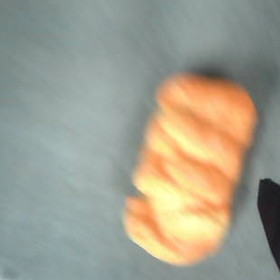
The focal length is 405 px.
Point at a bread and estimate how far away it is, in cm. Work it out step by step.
Location: (192, 167)
Opposite edges: (165, 261), (213, 78)
Size in the image = sqrt((213 - 165)**2 + (261 - 78)**2) = 189 px
Actual size ~ 11.2 cm
Distance from the camera = focal length * actual size / size in the image = 405 * 11.2 / 189 = 24.0 cm
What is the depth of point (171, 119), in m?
0.238
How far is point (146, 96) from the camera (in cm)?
28.1
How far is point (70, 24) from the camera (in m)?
0.306
